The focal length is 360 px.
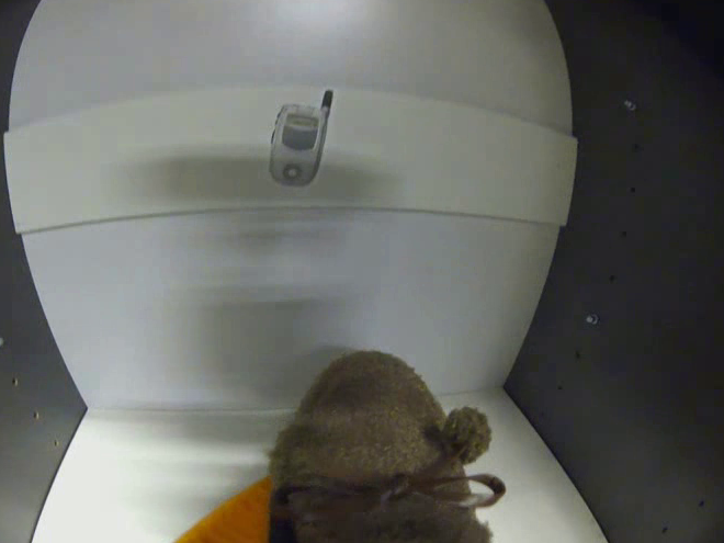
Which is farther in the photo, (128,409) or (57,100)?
(128,409)

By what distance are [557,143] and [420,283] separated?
144mm

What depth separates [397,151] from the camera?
0.183 meters

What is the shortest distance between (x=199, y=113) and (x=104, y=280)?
0.119 metres

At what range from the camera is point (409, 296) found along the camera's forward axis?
0.217 m

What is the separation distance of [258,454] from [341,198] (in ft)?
0.566

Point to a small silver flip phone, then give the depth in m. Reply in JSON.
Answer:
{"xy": [298, 139], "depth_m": 0.170}

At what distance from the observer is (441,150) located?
18.8 centimetres

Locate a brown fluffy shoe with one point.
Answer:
(374, 463)

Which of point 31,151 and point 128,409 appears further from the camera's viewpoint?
point 128,409

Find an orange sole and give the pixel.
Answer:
(227,542)

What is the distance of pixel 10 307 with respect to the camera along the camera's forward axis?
133 mm

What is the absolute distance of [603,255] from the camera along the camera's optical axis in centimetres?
17.8

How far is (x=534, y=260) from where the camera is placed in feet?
0.739

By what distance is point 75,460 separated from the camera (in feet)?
0.431

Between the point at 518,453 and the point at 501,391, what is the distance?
0.074 m

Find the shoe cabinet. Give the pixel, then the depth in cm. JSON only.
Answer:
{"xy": [294, 300], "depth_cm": 20.0}

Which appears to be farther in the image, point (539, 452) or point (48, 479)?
point (539, 452)

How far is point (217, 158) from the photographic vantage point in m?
0.163

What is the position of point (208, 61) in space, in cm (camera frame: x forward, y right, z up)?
(14.4, -7.0, 13.0)

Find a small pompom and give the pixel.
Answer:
(465, 432)

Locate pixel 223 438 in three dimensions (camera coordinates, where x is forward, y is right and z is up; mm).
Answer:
(184, -82, -115)
